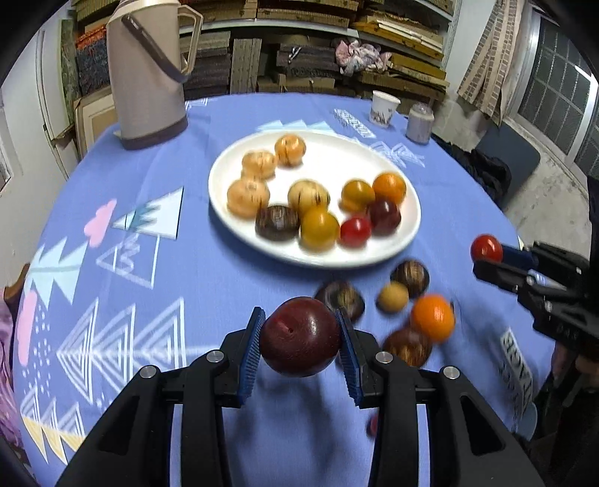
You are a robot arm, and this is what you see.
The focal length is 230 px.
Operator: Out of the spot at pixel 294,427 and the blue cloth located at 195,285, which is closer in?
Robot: the spot at pixel 294,427
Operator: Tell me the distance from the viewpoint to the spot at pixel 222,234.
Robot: 23.6 centimeters
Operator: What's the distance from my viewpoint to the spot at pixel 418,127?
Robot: 43.7 centimeters
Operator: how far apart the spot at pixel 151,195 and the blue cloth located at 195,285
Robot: 16.7 centimeters
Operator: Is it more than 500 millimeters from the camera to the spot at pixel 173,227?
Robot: no
